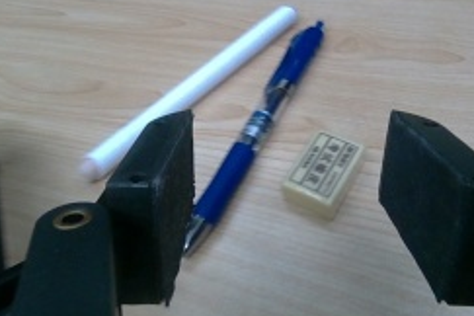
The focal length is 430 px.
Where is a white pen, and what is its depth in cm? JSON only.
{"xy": [102, 158], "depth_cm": 19.5}
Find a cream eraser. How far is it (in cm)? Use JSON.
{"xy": [320, 176], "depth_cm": 16.8}
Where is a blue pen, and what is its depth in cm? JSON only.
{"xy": [209, 209], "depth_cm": 17.1}
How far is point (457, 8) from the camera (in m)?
0.24
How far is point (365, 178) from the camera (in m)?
0.18
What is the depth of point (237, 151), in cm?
18.6
